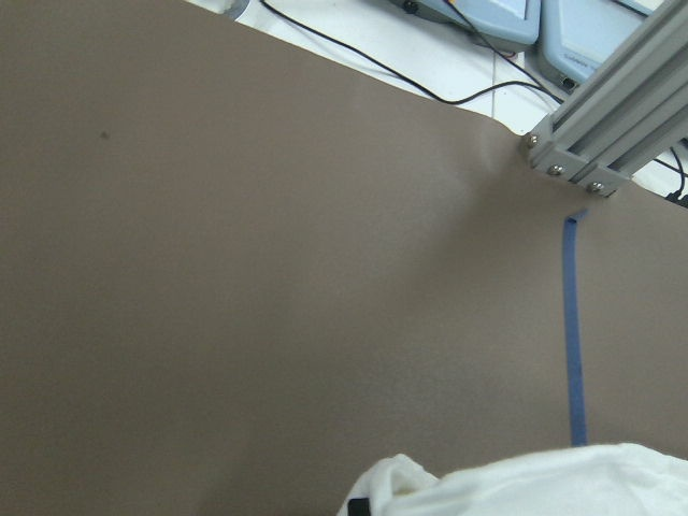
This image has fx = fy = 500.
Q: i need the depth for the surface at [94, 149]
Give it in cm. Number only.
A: 24.4
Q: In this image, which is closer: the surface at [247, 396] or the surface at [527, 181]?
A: surface at [247, 396]
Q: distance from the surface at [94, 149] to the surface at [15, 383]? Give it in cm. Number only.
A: 11.4
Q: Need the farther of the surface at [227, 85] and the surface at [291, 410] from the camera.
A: surface at [227, 85]
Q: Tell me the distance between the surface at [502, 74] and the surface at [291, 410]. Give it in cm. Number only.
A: 49.6
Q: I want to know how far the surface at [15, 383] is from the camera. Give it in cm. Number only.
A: 19.0
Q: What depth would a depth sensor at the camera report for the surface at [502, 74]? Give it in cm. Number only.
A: 57.4
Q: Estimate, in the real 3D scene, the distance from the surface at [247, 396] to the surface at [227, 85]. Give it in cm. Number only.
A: 17.8
